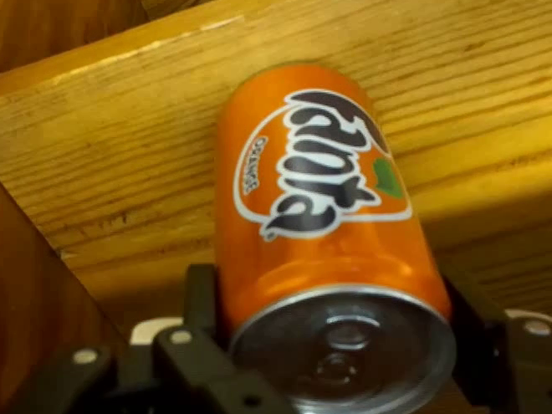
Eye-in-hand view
In this picture, how far from the camera is the surface at [189, 283], in centimeters? Return JSON. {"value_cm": 14.7}
How far into the scene is the surface at [308, 238], counting from the camera, in centimeters? Return JSON. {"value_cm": 14.6}
How far is the surface at [234, 223] from where the picture was taken, in centimeters? Return JSON. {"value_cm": 16.4}
Let me know whether the surface at [497, 91] is farther from the camera than 50 cm. Return JSON. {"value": false}
